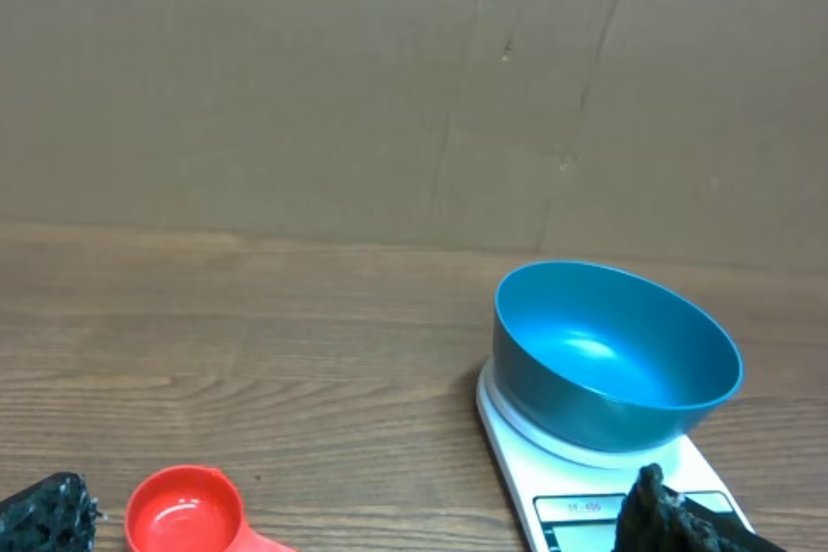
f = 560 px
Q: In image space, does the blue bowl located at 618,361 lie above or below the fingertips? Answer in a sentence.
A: In the image, the blue bowl located at 618,361 is above the fingertips.
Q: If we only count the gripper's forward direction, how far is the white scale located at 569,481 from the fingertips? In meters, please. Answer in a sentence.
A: Measured along the approach axis, the fingertips are short of the white scale located at 569,481 by 0.21 meters.
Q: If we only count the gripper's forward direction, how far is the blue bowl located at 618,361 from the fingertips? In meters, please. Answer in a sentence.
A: Measured along the approach axis, the fingertips are short of the blue bowl located at 618,361 by 0.31 meters.
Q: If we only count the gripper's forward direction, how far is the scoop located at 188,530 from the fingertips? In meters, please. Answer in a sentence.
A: Measured along the approach axis, the fingertips are short of the scoop located at 188,530 by 0.16 meters.
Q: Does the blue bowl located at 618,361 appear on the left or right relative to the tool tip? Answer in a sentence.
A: Relative to my fingers, the blue bowl located at 618,361 is on my right.
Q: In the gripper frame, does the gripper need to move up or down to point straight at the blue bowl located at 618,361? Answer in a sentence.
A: For pointing at the blue bowl located at 618,361, the required vertical shift in the gripper's own frame is down.
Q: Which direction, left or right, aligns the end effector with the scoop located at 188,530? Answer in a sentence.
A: In this image, the scoop located at 188,530 sits on the gripper's left.
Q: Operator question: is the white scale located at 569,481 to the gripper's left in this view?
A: No.
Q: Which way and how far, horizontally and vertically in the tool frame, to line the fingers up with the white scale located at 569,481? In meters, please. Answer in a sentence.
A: The alignment correction needed for the white scale located at 569,481 in the gripper's own frame is 0.14 meters to the right and 0.19 meters down.
